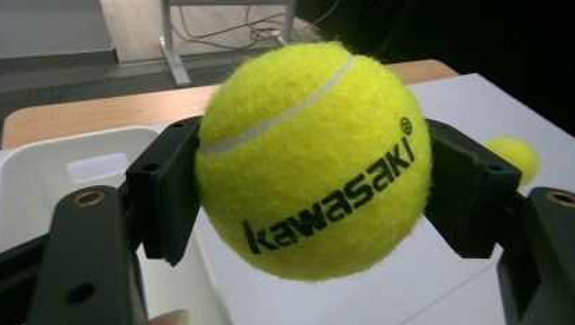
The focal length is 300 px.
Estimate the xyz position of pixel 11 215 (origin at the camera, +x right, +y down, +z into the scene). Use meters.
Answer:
(-0.158, 0.030, 0.170)

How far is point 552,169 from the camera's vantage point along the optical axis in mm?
448

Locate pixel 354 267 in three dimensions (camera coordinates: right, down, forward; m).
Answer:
(0.015, 0.024, 0.067)

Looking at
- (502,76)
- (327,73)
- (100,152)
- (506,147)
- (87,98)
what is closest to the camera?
(327,73)

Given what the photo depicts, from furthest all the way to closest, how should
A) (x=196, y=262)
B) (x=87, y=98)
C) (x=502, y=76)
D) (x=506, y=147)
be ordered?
(x=87, y=98) > (x=502, y=76) > (x=506, y=147) > (x=196, y=262)

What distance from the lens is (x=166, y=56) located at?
173.2 cm

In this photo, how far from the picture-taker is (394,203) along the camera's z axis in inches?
2.39

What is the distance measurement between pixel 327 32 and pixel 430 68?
1634mm

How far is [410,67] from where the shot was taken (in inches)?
25.99

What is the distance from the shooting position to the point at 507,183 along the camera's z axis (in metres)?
0.072

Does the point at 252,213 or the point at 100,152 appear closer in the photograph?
the point at 252,213

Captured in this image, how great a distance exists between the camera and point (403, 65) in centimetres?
65.8

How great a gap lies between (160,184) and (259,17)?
2.694 meters

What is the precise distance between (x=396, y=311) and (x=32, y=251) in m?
0.264

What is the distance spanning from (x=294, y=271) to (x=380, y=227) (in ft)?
0.070

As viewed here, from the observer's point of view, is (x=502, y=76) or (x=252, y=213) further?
(x=502, y=76)

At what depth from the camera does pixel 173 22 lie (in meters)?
2.129

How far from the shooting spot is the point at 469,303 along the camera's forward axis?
27.2cm

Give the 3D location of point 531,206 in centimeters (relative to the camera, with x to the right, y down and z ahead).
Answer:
(5.5, 1.0, 6.8)

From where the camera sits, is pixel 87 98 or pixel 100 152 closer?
pixel 100 152

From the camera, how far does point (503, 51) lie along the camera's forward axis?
1118 millimetres

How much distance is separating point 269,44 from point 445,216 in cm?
225.0

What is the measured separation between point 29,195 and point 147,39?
2016 millimetres
